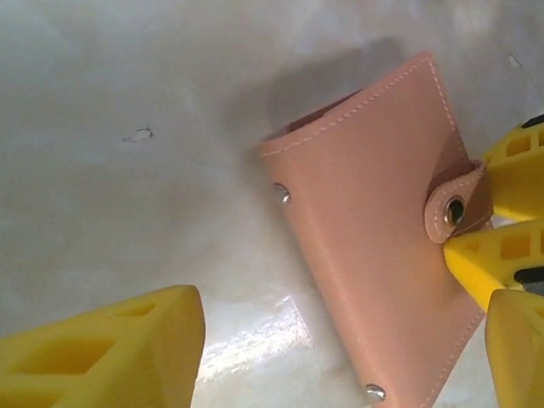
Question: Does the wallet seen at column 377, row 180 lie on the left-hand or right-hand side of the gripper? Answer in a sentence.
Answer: The wallet is positioned to the gripper's right.

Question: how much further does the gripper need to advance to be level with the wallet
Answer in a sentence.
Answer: Along the gripper's pointing direction, the wallet lies ahead of the fingertips by 5.8 cm.

